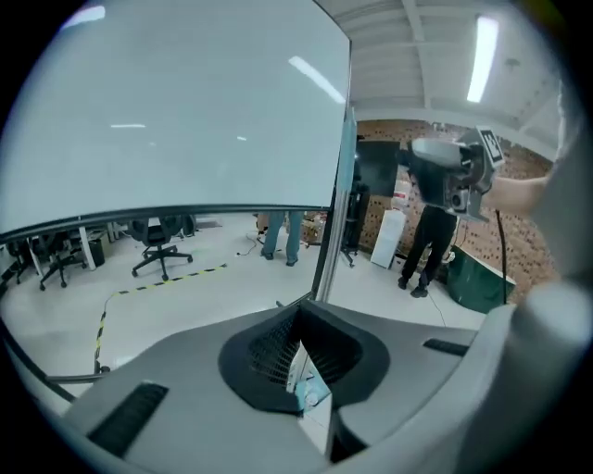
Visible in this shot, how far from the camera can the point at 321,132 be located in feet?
1.262

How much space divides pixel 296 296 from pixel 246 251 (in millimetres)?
1015

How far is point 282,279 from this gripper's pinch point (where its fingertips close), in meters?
1.348

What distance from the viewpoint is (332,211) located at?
1.865 feet

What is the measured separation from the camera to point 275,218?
149.8 centimetres

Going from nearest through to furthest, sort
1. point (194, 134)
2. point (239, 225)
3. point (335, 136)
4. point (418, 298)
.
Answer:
point (194, 134), point (335, 136), point (418, 298), point (239, 225)

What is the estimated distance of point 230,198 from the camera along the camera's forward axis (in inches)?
10.63

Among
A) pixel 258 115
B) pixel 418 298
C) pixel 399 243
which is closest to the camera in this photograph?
pixel 258 115

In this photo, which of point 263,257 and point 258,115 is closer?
point 258,115

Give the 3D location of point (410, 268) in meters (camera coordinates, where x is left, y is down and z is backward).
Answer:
(-1.409, 0.437, -1.447)

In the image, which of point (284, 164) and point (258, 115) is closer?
point (258, 115)

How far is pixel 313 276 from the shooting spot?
150.7 cm

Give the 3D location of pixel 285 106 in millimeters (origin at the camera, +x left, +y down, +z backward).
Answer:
(29, -317, -274)

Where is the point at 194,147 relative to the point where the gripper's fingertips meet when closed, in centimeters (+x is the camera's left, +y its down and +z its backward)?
(19.0, -20.5, -7.9)

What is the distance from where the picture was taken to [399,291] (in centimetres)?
134.4

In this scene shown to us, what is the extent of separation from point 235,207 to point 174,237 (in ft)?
7.804

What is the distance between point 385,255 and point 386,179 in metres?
1.084

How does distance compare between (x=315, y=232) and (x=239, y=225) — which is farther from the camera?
(x=239, y=225)

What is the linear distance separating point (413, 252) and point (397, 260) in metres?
0.412

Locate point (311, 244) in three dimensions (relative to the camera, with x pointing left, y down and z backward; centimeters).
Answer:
(-22.7, 18.6, -223.1)

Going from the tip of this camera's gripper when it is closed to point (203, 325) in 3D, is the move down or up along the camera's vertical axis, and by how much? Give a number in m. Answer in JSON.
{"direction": "down", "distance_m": 0.555}

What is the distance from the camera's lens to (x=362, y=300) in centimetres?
118.6

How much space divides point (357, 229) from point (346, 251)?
0.499 m

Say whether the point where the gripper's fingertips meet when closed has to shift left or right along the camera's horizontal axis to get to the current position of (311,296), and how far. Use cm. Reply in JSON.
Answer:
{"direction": "right", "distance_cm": 6.6}

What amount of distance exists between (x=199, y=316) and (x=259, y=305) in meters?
0.453

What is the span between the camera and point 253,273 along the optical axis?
54.49 inches

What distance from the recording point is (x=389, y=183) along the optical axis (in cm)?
144.7
